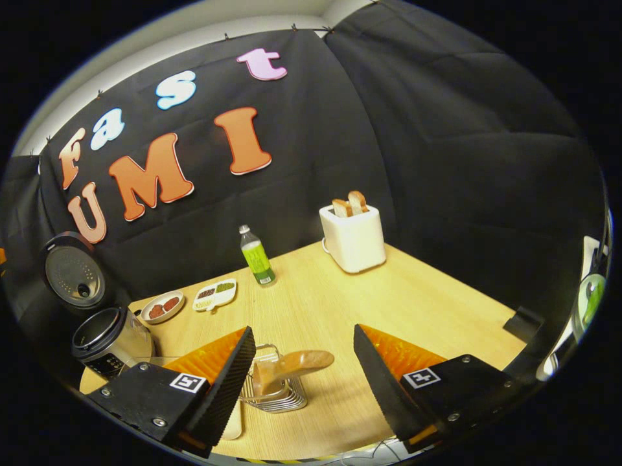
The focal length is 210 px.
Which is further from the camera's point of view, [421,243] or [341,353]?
[421,243]

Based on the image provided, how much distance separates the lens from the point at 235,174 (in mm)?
717

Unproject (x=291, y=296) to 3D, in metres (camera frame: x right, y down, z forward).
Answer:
(-0.047, 0.182, 0.496)

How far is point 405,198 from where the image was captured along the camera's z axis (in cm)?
80.3

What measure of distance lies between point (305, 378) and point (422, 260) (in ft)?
2.560

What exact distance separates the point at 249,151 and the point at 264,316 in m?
0.645

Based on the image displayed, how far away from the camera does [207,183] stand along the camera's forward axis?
69.6 centimetres

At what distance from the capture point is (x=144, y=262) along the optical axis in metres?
0.699

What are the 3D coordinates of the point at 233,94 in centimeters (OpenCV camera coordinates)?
(-30.1, -63.9, 61.4)

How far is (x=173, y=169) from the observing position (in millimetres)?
636

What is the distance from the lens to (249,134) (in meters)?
0.685

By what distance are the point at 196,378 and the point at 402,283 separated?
0.433 meters

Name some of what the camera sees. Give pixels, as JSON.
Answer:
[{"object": "wooden spoon", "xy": [287, 364]}, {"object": "wire chopstick holder", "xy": [275, 392]}]

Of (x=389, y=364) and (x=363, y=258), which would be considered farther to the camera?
(x=363, y=258)

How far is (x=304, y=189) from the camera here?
79.9 centimetres

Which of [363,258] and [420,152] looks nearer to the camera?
[363,258]

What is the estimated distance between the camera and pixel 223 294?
0.574 m

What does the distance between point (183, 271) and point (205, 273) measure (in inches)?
4.01
